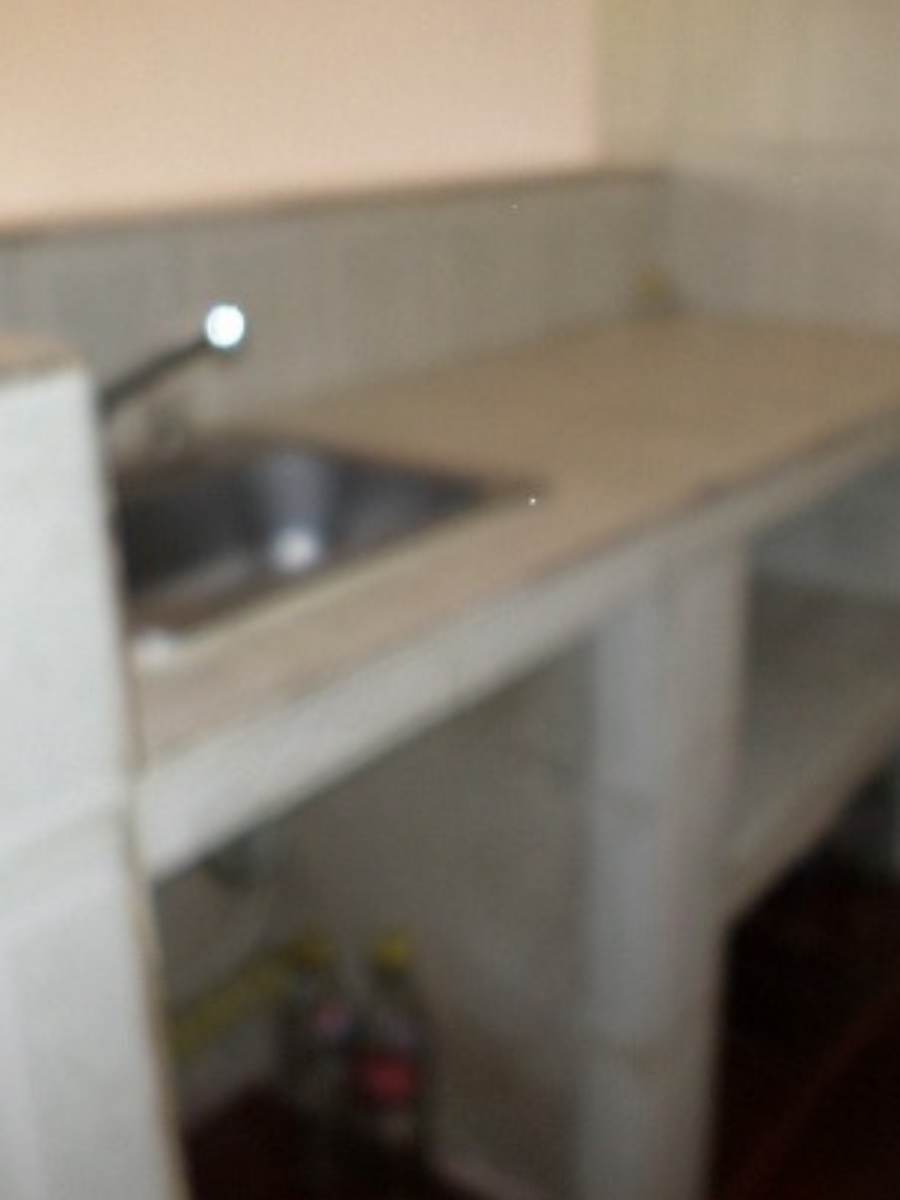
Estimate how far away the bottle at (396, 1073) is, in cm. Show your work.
Endpoints: (391, 935), (391, 1179)
Actual size ≈ 30.5 cm
Apparent size = 1179 − 935 = 244 px
Focal length ≈ 1370 px
Distance from the camera = focal length × actual size / apparent size = 1370 × 30.5 / 244 = 171.2 cm
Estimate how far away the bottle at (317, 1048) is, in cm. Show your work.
Endpoints: (317, 938), (306, 1186)
Actual size ≈ 31.2 cm
Apparent size = √((317 − 306)² + (1186 − 938)²) = 248 px
Distance from the camera = focal length × actual size / apparent size = 1370 × 31.2 / 248 = 172.4 cm
